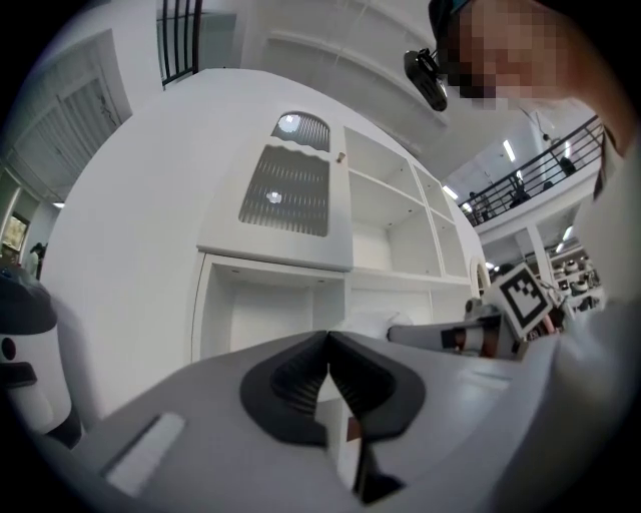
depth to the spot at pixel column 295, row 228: 29.1 cm.
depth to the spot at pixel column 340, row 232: 32.1 cm.
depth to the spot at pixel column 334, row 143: 42.5 cm.
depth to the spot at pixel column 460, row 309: 57.6 cm.
